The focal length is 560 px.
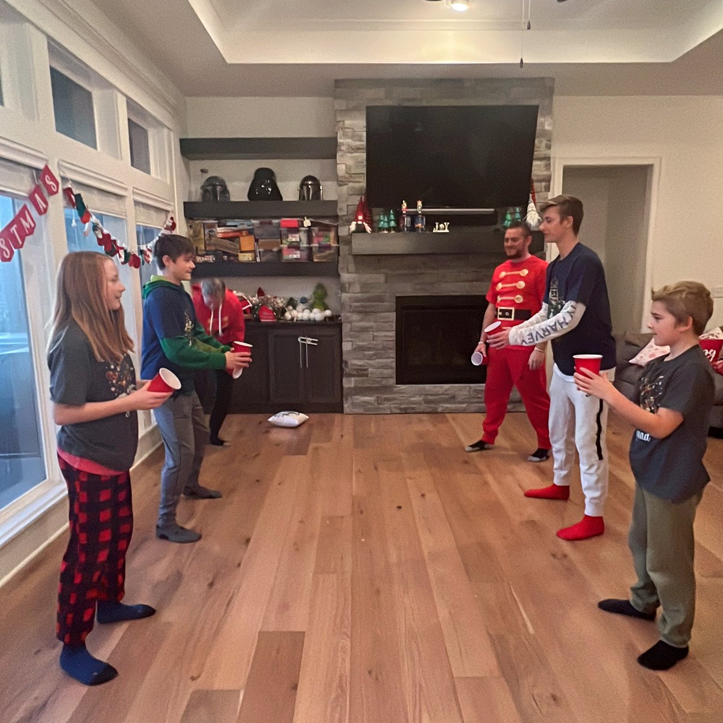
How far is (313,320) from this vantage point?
4793mm

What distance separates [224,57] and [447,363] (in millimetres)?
2931

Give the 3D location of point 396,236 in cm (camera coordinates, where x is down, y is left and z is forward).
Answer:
(-101, -28, 451)

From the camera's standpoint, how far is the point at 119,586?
203 centimetres

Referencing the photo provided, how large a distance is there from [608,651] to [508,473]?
1.62 meters

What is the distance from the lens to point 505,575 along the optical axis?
2.30m

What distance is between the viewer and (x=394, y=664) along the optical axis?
1789 millimetres

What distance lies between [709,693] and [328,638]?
117 cm

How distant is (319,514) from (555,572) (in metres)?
1.17

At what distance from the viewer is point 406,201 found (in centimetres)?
462

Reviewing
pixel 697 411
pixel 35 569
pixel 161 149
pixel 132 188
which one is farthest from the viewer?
pixel 161 149

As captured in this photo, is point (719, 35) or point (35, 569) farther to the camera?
point (719, 35)

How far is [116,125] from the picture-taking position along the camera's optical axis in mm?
3404

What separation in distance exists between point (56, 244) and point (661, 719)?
9.79 ft

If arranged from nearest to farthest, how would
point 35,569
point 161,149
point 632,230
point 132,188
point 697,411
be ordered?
point 697,411
point 35,569
point 132,188
point 161,149
point 632,230

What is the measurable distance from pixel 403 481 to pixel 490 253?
88.8 inches

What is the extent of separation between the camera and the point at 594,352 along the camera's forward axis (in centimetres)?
252

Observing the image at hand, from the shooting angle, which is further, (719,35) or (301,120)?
(301,120)

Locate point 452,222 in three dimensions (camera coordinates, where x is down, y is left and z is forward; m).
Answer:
(-1.17, -0.76, 4.70)

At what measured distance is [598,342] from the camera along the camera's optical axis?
99.0 inches

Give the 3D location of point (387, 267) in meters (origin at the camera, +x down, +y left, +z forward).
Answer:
(-0.79, -0.22, 4.73)

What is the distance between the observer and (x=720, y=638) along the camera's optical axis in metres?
1.89

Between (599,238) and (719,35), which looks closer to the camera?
(719,35)
